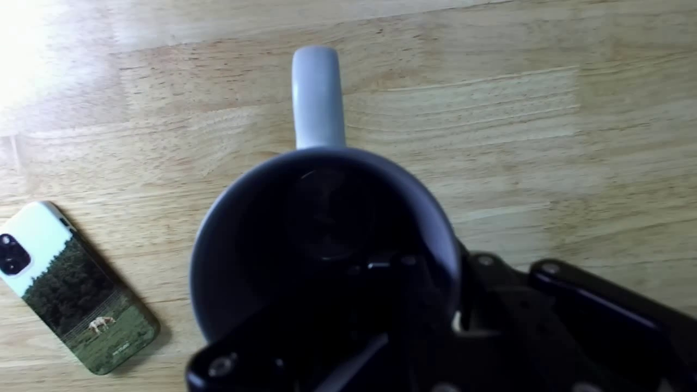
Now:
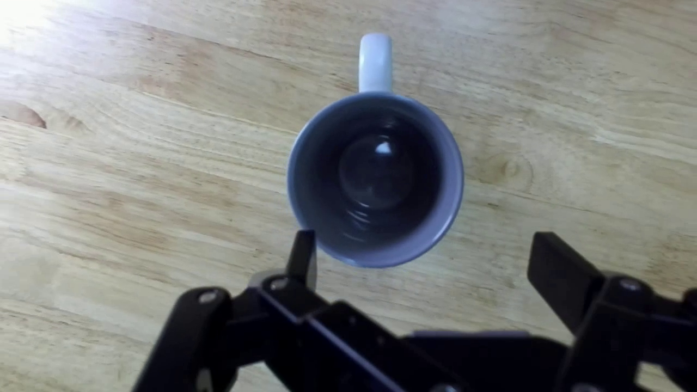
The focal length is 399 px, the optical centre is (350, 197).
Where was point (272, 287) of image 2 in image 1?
on the gripper
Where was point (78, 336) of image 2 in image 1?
hidden
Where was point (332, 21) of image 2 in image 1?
out of view
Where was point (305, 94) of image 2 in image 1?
[561, 24]
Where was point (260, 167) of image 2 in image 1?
[532, 118]
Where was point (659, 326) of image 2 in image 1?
on the gripper
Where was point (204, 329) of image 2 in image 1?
on the gripper
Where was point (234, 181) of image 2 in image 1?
[510, 142]
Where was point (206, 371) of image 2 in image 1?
on the gripper
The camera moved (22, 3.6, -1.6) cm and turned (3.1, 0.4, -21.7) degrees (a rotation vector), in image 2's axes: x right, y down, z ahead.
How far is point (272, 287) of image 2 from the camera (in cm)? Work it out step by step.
In image 1: it moves with the camera, so can't triangulate
Estimated depth ~ 11.3 cm
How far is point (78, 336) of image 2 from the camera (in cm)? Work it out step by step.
In image 1: hidden, so can't triangulate
Estimated depth ~ 35.6 cm
